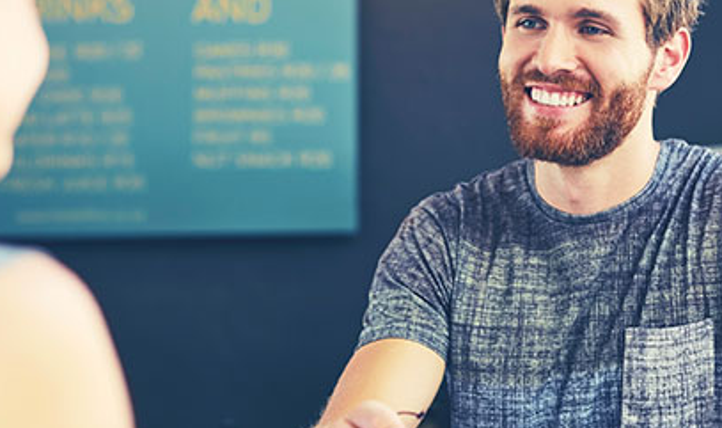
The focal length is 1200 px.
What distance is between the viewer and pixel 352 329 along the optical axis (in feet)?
10.1

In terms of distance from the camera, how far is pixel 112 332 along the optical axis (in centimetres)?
316

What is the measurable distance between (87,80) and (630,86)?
1926 mm

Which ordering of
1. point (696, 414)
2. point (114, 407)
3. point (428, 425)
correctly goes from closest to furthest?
point (114, 407) < point (696, 414) < point (428, 425)

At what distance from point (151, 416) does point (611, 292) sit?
6.02ft

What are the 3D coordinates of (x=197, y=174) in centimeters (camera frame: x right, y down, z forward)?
(-42, -10, 313)

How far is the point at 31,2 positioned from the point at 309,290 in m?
2.36

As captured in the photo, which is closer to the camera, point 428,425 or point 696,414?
point 696,414

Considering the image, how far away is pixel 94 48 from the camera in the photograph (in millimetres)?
3209

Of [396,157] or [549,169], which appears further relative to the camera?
[396,157]

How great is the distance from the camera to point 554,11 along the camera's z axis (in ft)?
5.35

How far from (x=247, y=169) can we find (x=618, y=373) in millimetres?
1754

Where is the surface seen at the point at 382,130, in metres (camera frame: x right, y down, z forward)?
(0.06, -0.22, 3.14)

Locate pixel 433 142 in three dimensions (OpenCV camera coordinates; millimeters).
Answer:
(189, -184, 3116)

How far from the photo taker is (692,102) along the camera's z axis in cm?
300

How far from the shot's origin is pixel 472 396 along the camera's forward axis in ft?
5.17

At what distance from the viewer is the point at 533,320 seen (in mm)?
1580

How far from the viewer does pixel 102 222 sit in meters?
3.16

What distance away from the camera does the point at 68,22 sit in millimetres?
3225

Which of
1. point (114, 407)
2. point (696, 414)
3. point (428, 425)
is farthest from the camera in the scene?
point (428, 425)

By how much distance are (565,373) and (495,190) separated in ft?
1.01

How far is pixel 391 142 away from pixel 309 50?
0.32 m

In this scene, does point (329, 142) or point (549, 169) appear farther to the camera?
point (329, 142)
